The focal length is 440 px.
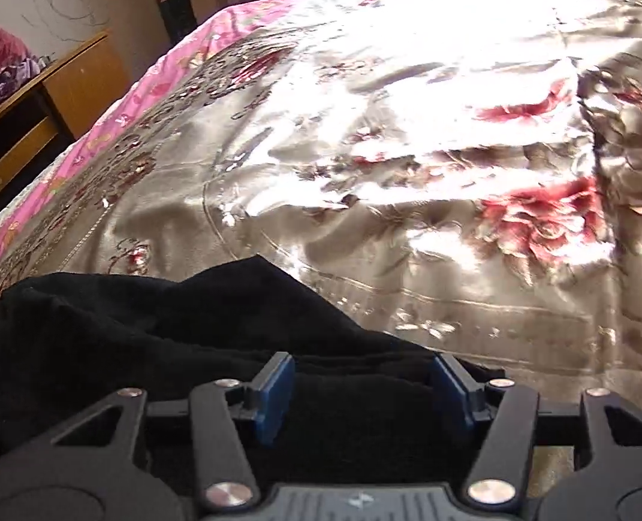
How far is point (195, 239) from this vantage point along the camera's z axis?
0.37 meters

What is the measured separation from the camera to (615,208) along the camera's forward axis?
0.25 m

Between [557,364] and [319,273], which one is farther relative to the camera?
[319,273]

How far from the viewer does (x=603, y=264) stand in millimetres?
220

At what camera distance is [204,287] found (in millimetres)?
288

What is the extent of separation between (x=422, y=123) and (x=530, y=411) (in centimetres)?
37.1

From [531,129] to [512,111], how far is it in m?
0.04

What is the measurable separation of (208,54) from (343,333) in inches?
36.38

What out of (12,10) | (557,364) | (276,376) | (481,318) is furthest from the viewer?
(12,10)

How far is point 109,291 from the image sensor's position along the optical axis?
32.3 cm

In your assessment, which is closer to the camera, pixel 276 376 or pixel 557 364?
pixel 276 376

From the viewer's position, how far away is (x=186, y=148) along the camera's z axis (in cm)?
53.1

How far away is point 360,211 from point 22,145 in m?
1.21

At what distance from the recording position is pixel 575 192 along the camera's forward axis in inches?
10.50

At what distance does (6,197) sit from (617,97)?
137.9 centimetres

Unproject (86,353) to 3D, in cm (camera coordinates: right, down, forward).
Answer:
(-16.0, 6.3, 26.9)

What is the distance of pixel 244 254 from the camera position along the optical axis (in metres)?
0.34

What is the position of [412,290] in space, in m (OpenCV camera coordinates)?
(0.055, 0.018, 0.265)

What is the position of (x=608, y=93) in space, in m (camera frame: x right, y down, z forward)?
(0.267, -0.159, 0.335)

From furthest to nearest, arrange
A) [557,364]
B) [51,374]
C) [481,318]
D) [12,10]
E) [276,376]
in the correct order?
[12,10]
[51,374]
[481,318]
[557,364]
[276,376]

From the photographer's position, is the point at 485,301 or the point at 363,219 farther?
the point at 363,219

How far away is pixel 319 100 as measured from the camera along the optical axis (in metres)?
0.51

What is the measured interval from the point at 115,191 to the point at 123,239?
0.13 meters
